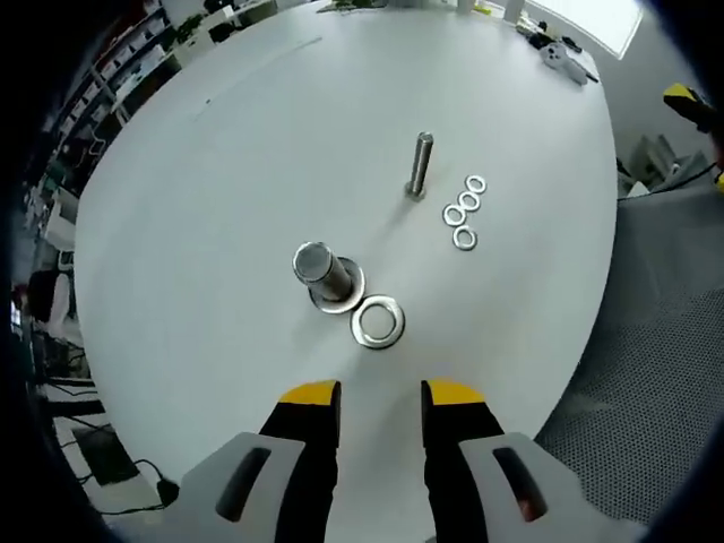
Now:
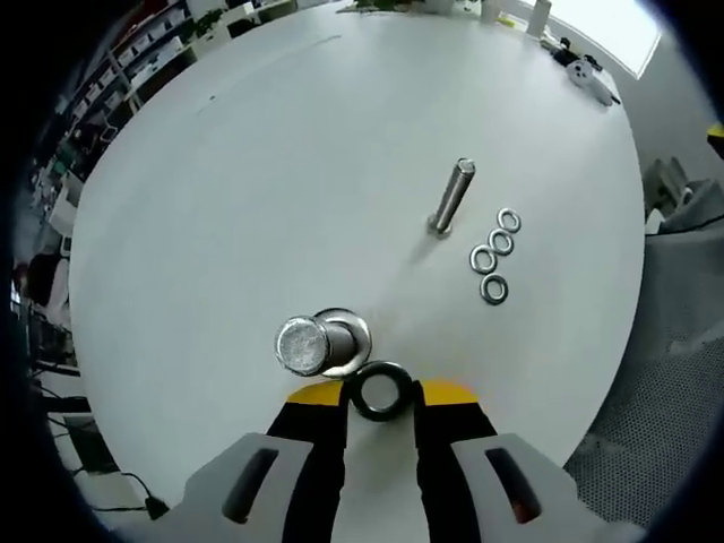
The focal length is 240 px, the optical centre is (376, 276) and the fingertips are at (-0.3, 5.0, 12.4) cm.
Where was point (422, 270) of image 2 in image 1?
[402, 227]
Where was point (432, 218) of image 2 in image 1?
[408, 185]
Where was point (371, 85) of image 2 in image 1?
[352, 81]
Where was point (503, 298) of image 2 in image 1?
[474, 245]
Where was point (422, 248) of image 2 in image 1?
[401, 209]
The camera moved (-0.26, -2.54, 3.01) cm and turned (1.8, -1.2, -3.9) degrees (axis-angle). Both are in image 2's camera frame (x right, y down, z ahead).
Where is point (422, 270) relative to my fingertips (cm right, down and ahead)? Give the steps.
Same point in image 1: (402, 227)
Lens distortion: small
Without the rotation = (402, 227) rotated by (-1.8, 1.2, 3.9) degrees = (410, 237)
Shift in y = 237 - 270 = -33 px
Pixels from centre = 237 - 276 = -39 px
Depth = (focal length * move down - pixels from centre * move ahead) / shift = (240 * (-2.54) - (-39) * 3.01) / (-33) = (-609.6 - (-117.39)) / (-33) = -492.21 / (-33) = 14.9 cm
Right of the camera = (x - centre x) * depth / focal length = (422 - 376) * 14.9 / 240 = 2.9 cm
Down from the camera = (y - centre y) * depth / focal length = (270 - 276) * 14.9 / 240 = -0.4 cm
Offset = (right, down, depth) - fingertips = (2.9, -0.4, 14.9) - (-0.3, 5.0, 12.4) = (3.2, -5.4, 2.5) cm
Between the fingers? no
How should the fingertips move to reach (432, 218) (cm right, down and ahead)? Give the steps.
Same point in image 1: (408, 185)
Lens distortion: too large to triangulate
Depth by eye ~ 14.2 cm
Right of the camera = (x - centre x) * depth / focal length = (432 - 376) * 14.2 / 240 = 3.3 cm
Down from the camera = (y - centre y) * depth / focal length = (218 - 276) * 14.2 / 240 = -3.4 cm
Offset = (right, down, depth) - fingertips = (3.3, -3.4, 14.2) - (-0.3, 5.0, 12.4) = (3.6, -8.4, 1.8) cm
Between the fingers? no
